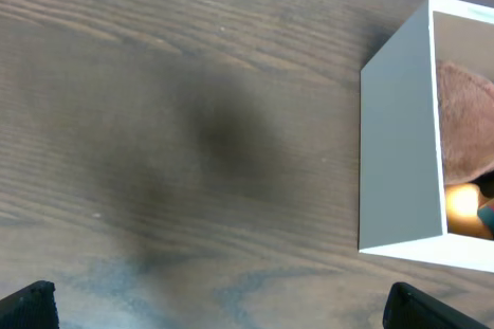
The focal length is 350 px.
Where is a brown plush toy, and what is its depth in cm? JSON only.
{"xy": [475, 122], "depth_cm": 25.2}
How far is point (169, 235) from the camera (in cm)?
28.3
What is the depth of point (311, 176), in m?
0.32
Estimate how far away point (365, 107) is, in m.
0.33
